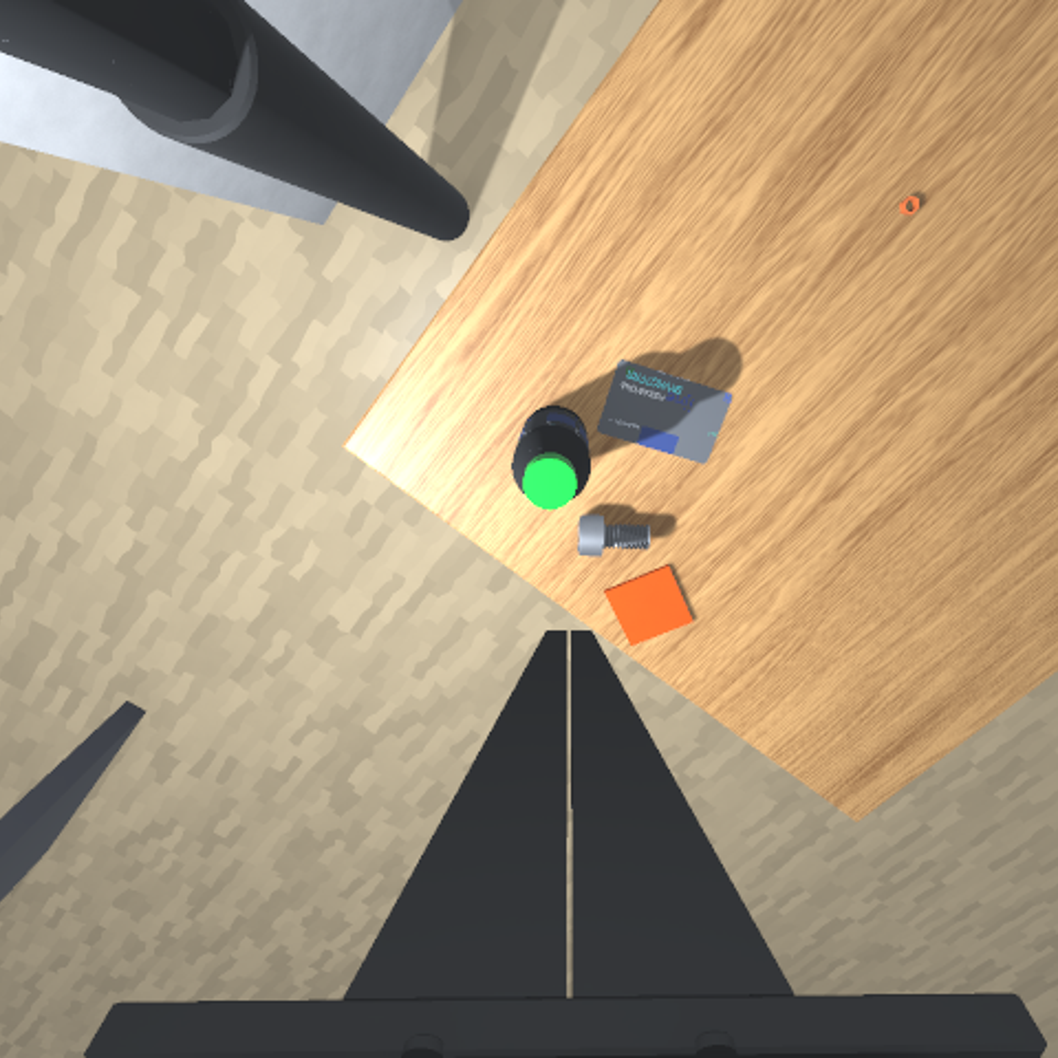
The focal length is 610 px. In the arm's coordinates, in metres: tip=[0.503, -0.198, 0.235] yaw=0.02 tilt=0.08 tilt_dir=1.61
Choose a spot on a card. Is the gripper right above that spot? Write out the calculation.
Card: pixel (664, 411)
Spot straight below the gripper: (569, 444)
Offset right in the picture ≈ 0.068 m
Offset up in the picture ≈ 0.004 m
Picture right, in the arm's axes = (cos(yaw), sin(yaw)) = (cos(0.02), sin(0.02)) = (1.000, 0.020)
Picture up, in the arm's axes = (-sin(yaw), cos(yaw)) = (-0.020, 1.000)
Move = offset right × picture right + offset up × picture up = 0.068 × (1.000, 0.020) + 0.004 × (-0.020, 1.000) = (0.068, 0.005) m
Target = tip + move = (0.503, -0.198) + (0.068, 0.005) = (0.571, -0.193) m
Distance to move = √(0.068² + 0.005²) = 0.068 m
Lined up (within 0.02 m)? 0.068 ≥ 0.02, so no
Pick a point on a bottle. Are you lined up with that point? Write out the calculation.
Bottle: pixel (552, 457)
Spot straight below the gripper: (569, 444)
Offset right in the picture ≈ -0.010 m
Offset up in the picture ≈ -0.002 m
Picture right, in the arm's axes = (cos(yaw), sin(yaw)) = (cos(0.02), sin(0.02)) = (1.000, 0.020)
Picture up, in the arm's axes = (-sin(yaw), cos(yaw)) = (-0.020, 1.000)
Move = offset right × picture right + offset up × picture up = -0.010 × (1.000, 0.020) + (-0.002) × (-0.020, 1.000) = (-0.010, -0.002) m
Target = tip + move = (0.503, -0.198) + (-0.010, -0.002) = (0.493, -0.200) m
Distance to move = √((-0.010)² + (-0.002)²) = 0.010 m
Lined up (within 0.02 m)? 0.010 < 0.02, so yes
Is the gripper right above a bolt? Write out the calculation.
Bolt: pixel (609, 536)
Spot straight below the gripper: (569, 444)
Offset right in the picture ≈ 0.029 m
Offset up in the picture ≈ -0.086 m
Picture right, in the arm's axes = (cos(yaw), sin(yaw)) = (cos(0.02), sin(0.02)) = (1.000, 0.020)
Picture up, in the arm's axes = (-sin(yaw), cos(yaw)) = (-0.020, 1.000)
Move = offset right × picture right + offset up × picture up = 0.029 × (1.000, 0.020) + (-0.086) × (-0.020, 1.000) = (0.031, -0.085) m
Target = tip + move = (0.503, -0.198) + (0.031, -0.085) = (0.534, -0.283) m
Distance to move = √(0.031² + (-0.085)²) = 0.090 m
Lined up (within 0.02 m)? 0.090 ≥ 0.02, so no
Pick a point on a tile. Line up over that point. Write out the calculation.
Tile: pixel (649, 605)
Spot straight below the gripper: (569, 444)
Offset right in the picture ≈ 0.064 m
Offset up in the picture ≈ -0.152 m
Picture right, in the arm's axes = (cos(yaw), sin(yaw)) = (cos(0.02), sin(0.02)) = (1.000, 0.020)
Picture up, in the arm's axes = (-sin(yaw), cos(yaw)) = (-0.020, 1.000)
Move = offset right × picture right + offset up × picture up = 0.064 × (1.000, 0.020) + (-0.152) × (-0.020, 1.000) = (0.067, -0.151) m
Target = tip + move = (0.503, -0.198) + (0.067, -0.151) = (0.570, -0.349) m
Distance to move = √(0.067² + (-0.151)²) = 0.165 m
Lined up to begin with (within 0.02 m)? 0.165 ≥ 0.02, so no
